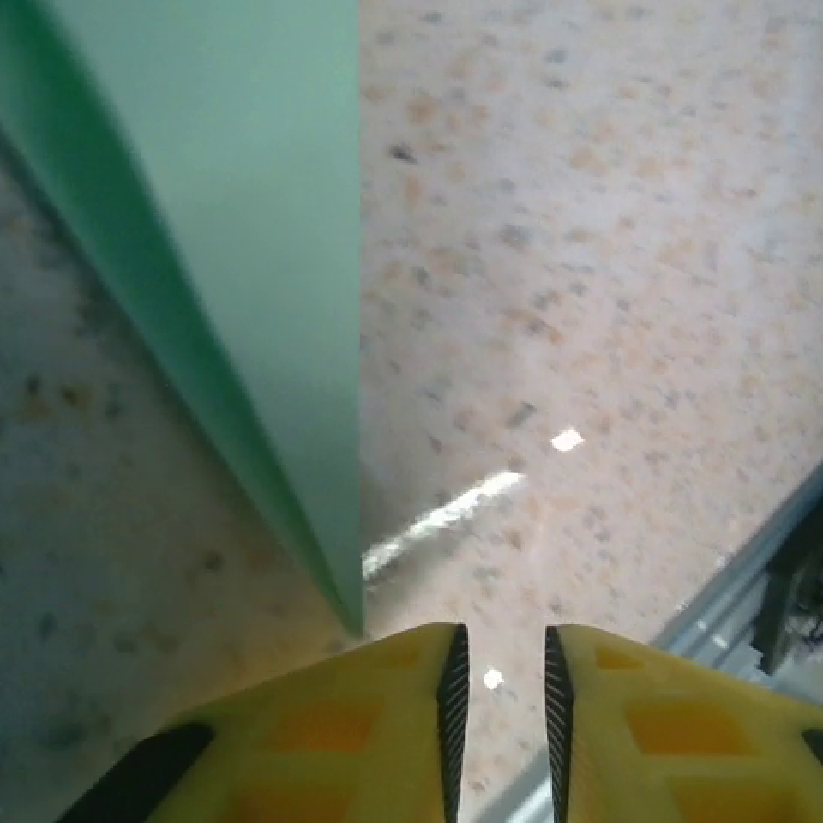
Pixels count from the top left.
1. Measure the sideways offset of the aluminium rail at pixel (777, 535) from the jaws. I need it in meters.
Right by 0.10 meters
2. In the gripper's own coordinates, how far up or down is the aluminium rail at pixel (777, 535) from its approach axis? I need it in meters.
Down by 0.08 meters
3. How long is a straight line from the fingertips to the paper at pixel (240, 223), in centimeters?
7 centimeters
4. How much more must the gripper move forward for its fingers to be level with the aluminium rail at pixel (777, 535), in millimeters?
129 millimeters
